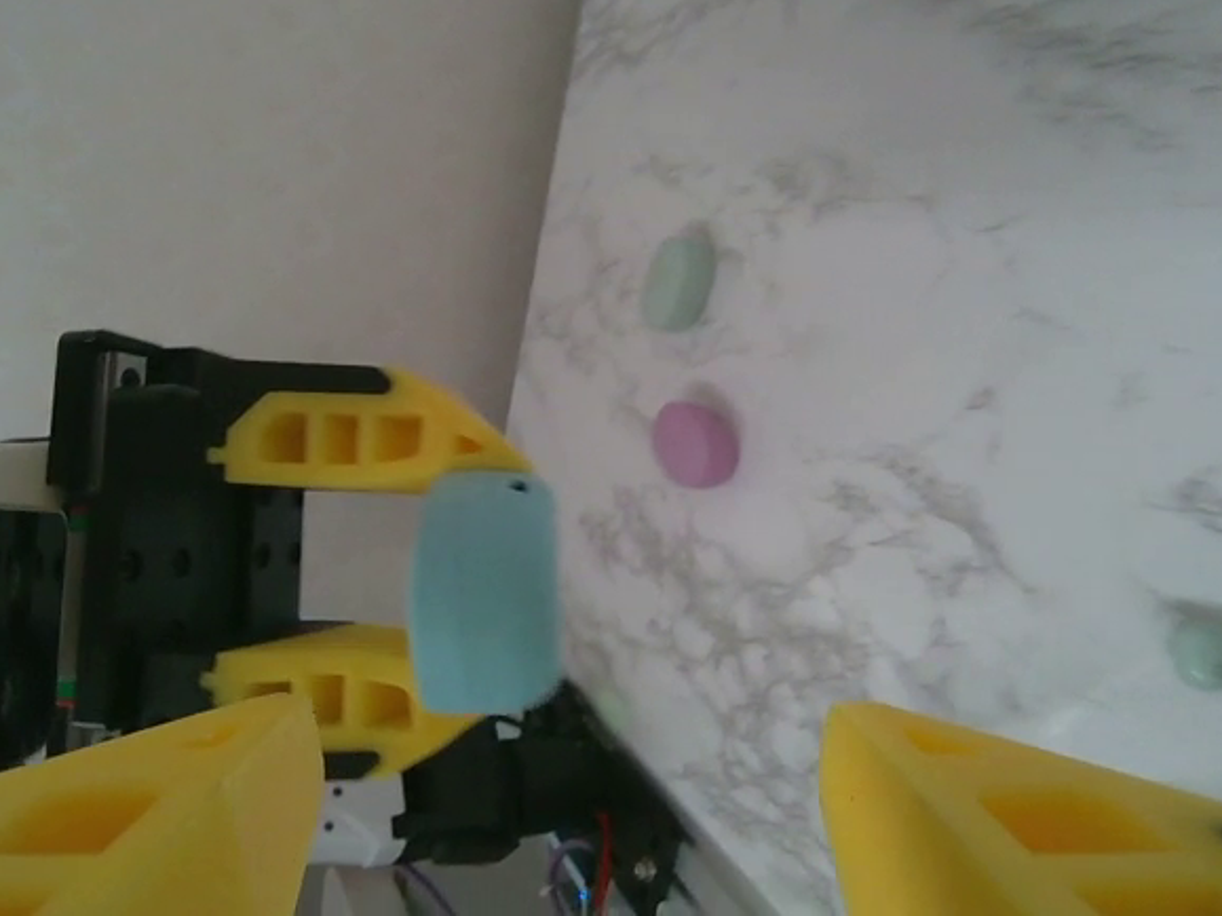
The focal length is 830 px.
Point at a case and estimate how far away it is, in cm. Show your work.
Position in the image: (488, 592)
Edge pixels: (479, 471), (487, 713)
Size in the image = √((487 − 479)² + (713 − 471)²) = 242 px
Real size ≈ 4.4 cm
Distance = focal length × real size / size in the image = 830 × 4.4 / 242 = 15.1 cm
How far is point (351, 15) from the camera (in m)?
0.68
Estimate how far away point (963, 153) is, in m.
0.36
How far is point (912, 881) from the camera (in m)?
0.07
